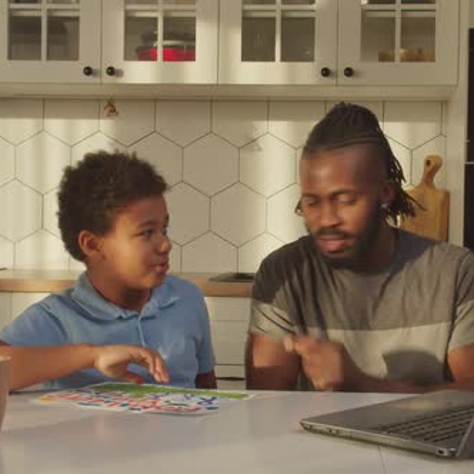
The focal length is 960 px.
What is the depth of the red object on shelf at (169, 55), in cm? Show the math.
Opposite edges: (136, 54), (195, 54)
Physical size ≈ 18.0 cm
Apparent size = 195 - 136 = 59 px
Distance from the camera = focal length · physical size / apparent size = 960 · 18.0 / 59 = 292.9 cm
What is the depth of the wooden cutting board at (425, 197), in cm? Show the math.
Opposite edges: (440, 156), (422, 235)
Physical size ≈ 25.0 cm
Apparent size = √((440 - 422)² + (235 - 156)²) = 81 px
Distance from the camera = focal length · physical size / apparent size = 960 · 25.0 / 81 = 296.3 cm
